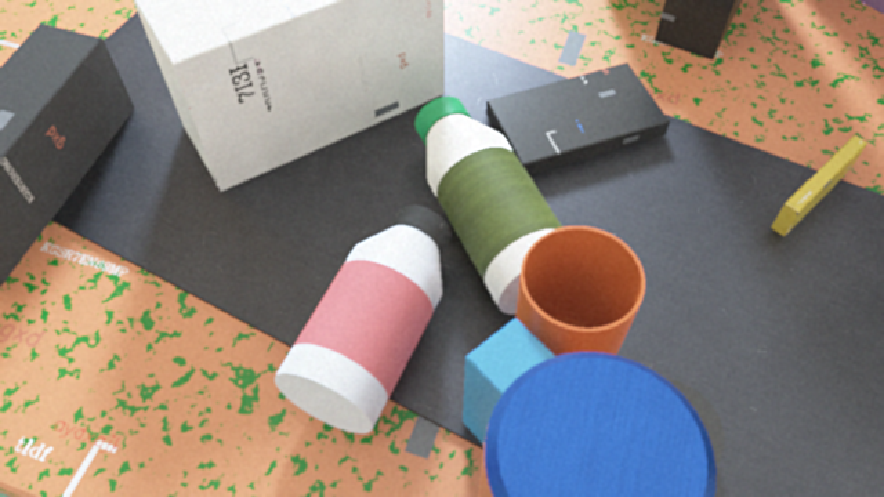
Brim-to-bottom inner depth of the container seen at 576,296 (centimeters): 7
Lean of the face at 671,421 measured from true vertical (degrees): 90
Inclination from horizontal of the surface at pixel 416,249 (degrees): 36
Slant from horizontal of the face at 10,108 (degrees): 0
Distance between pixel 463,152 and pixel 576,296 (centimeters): 9
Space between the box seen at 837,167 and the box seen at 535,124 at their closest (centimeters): 8
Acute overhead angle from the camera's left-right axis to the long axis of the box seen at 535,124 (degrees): 20
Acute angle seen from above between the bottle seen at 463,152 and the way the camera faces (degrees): 24
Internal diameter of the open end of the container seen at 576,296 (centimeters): 5
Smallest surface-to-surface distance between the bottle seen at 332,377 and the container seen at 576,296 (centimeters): 4
